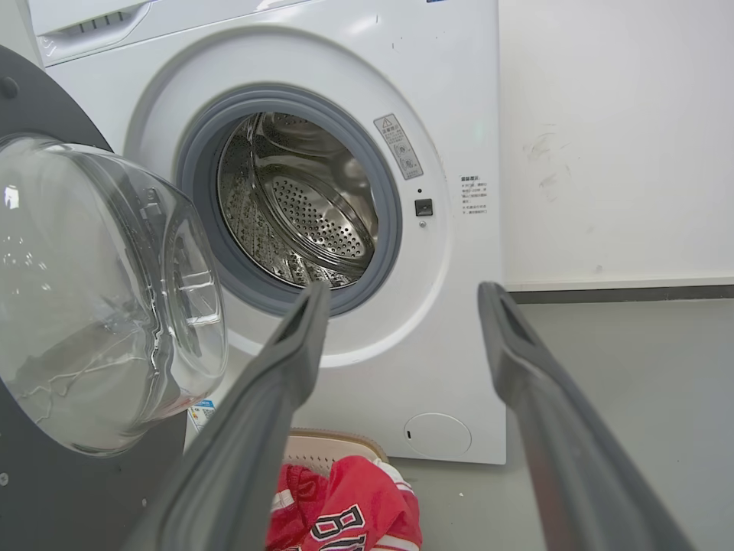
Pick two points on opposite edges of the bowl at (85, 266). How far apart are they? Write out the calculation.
Actual size ≈ 26.4 cm
Opposite edges: (31, 133), (150, 427)
Size in the image = sqrt((150 - 31)^2 + (427 - 133)^2) = 317 px
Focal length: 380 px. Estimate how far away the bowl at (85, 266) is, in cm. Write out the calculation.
Depth = focal length * actual size / size in the image = 380 * 26.4 / 317 = 31.6 cm
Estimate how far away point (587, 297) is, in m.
1.11
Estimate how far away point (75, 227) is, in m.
0.30
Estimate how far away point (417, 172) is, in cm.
47.1
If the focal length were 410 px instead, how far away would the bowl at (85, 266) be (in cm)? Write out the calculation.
Depth = focal length * actual size / size in the image = 410 * 26.4 / 317 = 34.1 cm
